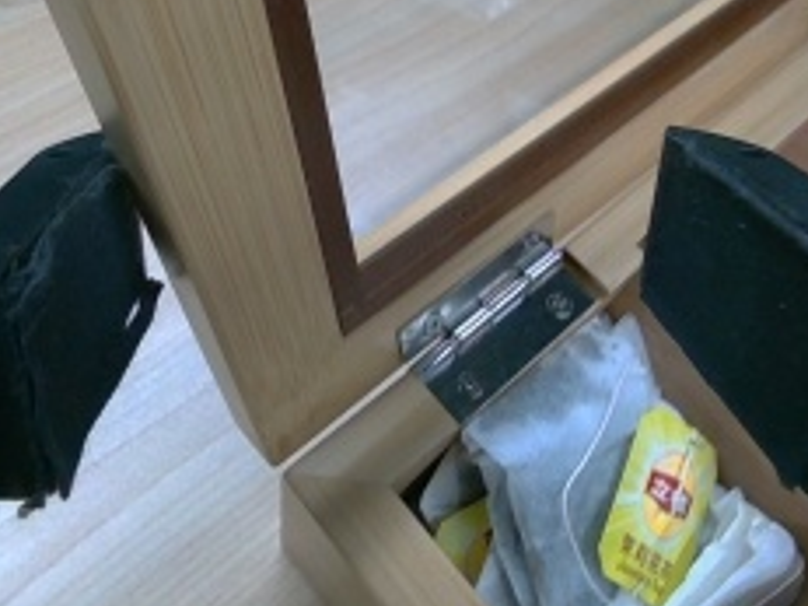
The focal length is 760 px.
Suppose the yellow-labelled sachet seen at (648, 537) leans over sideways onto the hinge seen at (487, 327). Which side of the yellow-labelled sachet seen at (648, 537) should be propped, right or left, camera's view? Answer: left
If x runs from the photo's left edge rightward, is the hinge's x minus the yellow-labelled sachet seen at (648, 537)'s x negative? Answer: yes
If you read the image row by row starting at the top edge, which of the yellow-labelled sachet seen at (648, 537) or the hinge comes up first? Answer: the hinge
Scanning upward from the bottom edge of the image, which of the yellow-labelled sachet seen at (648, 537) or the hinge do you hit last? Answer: the hinge
